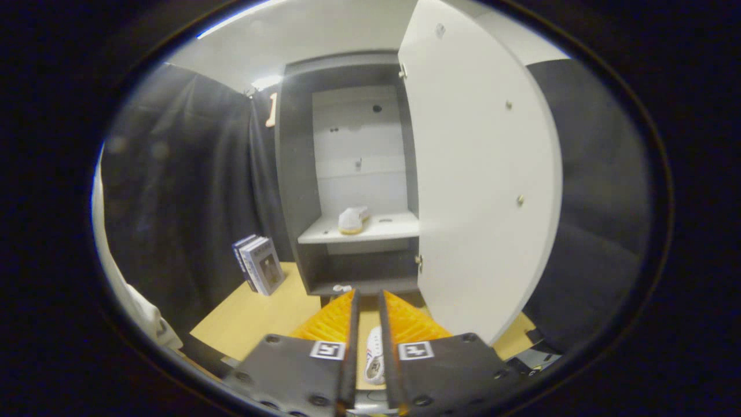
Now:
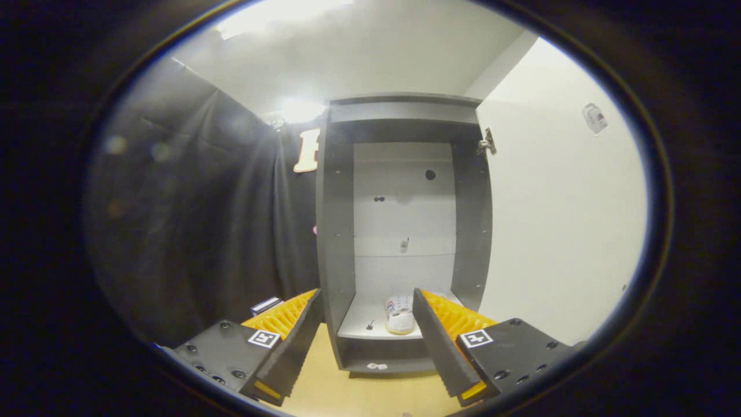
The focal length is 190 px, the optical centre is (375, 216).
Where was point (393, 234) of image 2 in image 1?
[347, 158]
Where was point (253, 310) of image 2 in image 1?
[235, 246]
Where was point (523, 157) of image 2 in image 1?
[421, 73]
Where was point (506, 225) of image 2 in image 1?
[421, 125]
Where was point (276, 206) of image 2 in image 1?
[252, 156]
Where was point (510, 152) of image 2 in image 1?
[415, 73]
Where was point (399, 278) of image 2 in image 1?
[357, 194]
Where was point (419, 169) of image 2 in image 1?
[367, 106]
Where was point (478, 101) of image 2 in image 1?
[400, 46]
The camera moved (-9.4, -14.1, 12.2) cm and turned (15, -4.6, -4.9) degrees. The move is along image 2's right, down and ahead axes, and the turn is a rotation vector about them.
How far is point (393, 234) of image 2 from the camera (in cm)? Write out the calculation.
Same point in image 1: (347, 158)
Lens distortion: too large to triangulate
Depth: about 62.1 cm
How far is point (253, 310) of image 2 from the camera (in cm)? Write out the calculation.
Same point in image 1: (235, 246)
Lens distortion: too large to triangulate
Depth: about 47.7 cm
